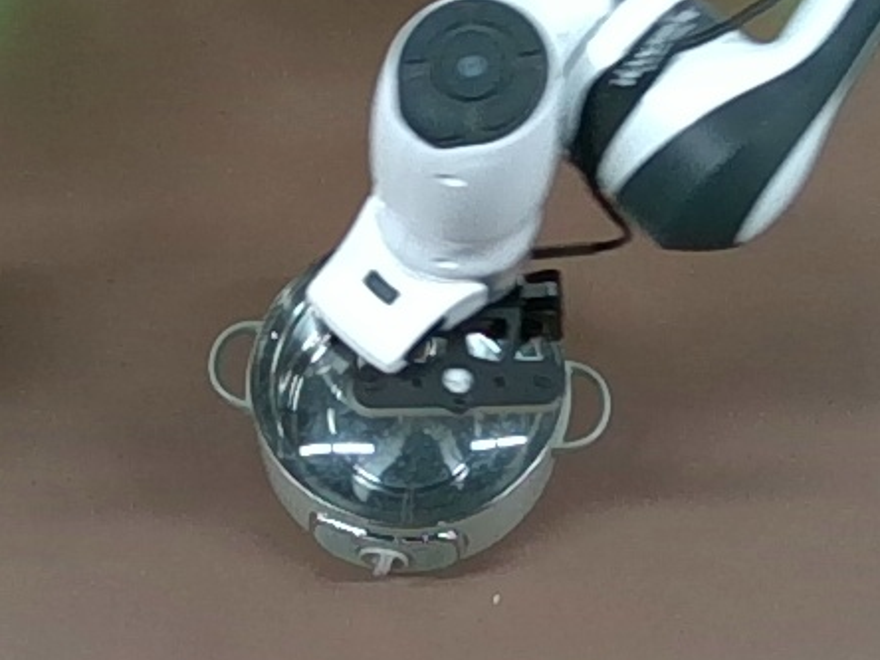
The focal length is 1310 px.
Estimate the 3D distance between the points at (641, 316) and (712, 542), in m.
0.21
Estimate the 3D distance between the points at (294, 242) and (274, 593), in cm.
32.2
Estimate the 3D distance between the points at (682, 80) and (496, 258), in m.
0.13
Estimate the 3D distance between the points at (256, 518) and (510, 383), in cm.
43.6
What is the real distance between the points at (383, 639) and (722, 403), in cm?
35.2
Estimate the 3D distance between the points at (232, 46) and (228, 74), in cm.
3.4
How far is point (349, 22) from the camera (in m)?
1.25
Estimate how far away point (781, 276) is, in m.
1.17
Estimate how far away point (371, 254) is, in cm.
68.5
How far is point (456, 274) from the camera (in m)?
0.67
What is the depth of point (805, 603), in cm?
105.4
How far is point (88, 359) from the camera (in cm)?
115.3
